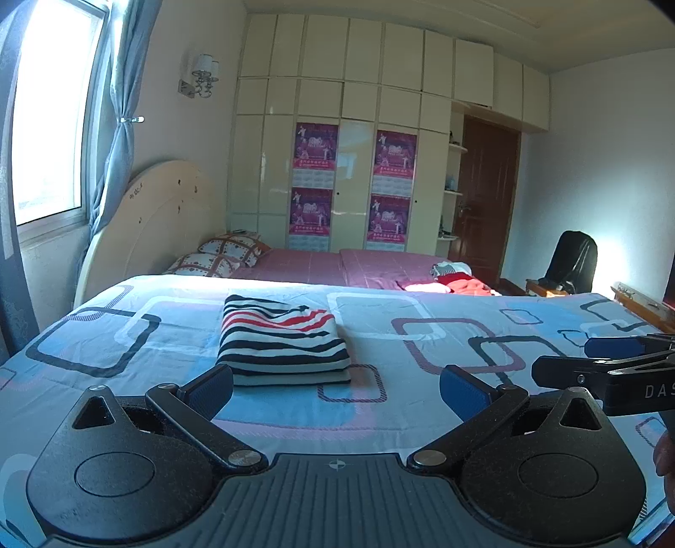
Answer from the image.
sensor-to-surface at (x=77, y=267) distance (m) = 0.91
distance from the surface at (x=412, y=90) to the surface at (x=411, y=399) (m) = 3.06
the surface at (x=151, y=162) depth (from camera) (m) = 1.39
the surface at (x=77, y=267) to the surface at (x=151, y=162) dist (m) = 0.77
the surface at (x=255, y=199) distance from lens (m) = 2.90
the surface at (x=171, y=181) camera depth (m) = 1.53
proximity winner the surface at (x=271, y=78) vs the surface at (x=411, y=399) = surface at (x=411, y=399)
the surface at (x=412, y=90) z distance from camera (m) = 2.58
